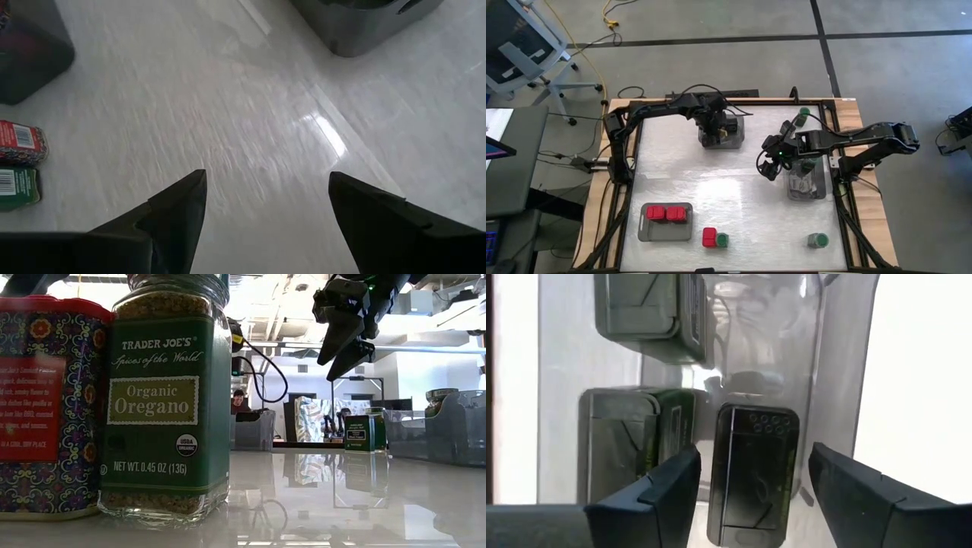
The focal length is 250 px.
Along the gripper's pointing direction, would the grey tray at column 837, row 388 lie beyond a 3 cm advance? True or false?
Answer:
True
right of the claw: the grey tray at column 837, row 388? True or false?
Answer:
True
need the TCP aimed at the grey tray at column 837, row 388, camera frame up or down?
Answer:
Up
